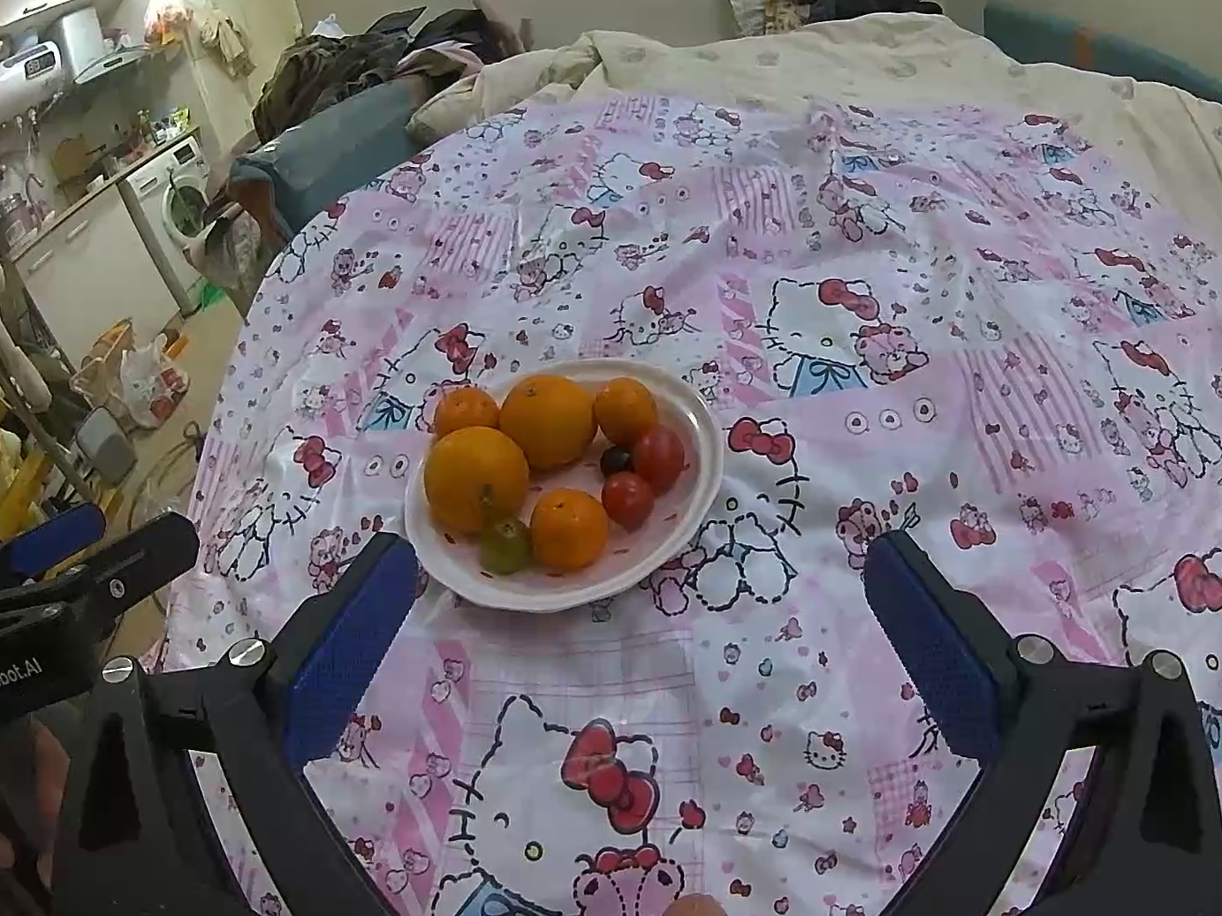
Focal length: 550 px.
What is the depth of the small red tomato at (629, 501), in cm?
30.0
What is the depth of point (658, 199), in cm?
54.5
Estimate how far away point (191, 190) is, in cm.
187.3
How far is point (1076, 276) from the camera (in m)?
0.369
